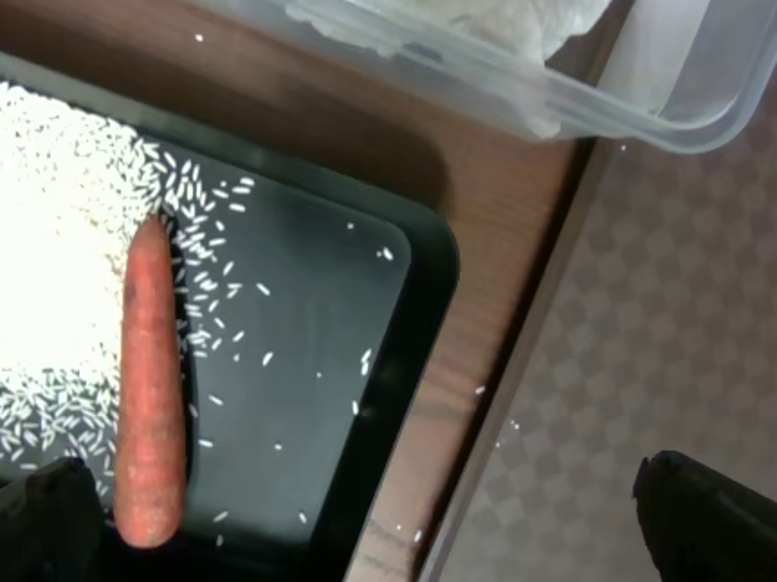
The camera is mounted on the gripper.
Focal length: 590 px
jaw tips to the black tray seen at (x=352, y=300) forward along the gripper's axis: 6.1 in.
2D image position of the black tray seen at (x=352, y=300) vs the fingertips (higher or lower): Higher.
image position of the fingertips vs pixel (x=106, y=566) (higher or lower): Higher.
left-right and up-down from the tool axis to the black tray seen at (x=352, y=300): 0.2 in to the left; 1.9 in down.
